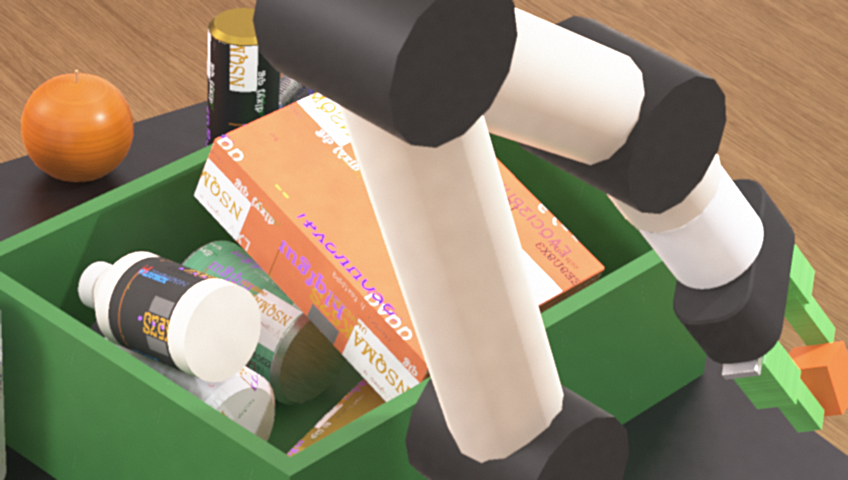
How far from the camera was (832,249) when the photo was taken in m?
3.367

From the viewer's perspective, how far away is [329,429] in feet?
5.736

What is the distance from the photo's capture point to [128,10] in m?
3.788

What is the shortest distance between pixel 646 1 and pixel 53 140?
6.530ft

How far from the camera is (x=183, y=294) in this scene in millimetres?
1664

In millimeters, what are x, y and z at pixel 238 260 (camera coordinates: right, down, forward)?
(-123, 14, 1835)

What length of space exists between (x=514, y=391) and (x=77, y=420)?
15.91 inches

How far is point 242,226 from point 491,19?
1.892 ft

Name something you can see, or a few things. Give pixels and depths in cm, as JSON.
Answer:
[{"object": "cube", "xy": [825, 374], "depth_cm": 167.9}]

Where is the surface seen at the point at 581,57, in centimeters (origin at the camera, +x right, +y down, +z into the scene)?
(7.9, -9.2, 139.0)

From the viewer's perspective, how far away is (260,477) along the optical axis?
1.592m

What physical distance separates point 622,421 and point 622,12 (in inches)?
81.93

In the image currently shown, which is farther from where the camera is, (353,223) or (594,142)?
(353,223)

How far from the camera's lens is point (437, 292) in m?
1.342

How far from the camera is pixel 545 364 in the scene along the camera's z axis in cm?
141.4

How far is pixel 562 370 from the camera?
1747 millimetres

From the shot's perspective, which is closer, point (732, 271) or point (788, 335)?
point (732, 271)

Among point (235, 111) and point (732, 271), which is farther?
point (235, 111)
